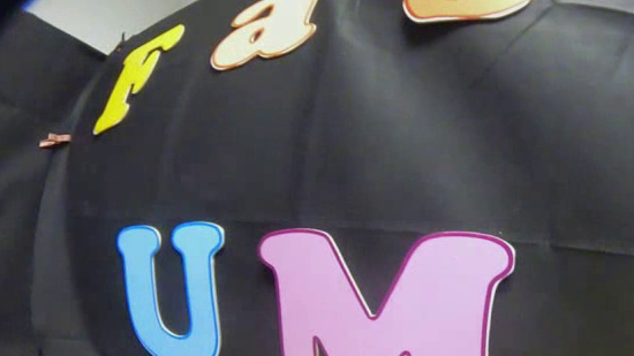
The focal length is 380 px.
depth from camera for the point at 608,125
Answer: 13.4 inches
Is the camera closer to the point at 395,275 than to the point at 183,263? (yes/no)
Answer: Yes
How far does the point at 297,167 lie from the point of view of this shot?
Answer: 21.2 inches
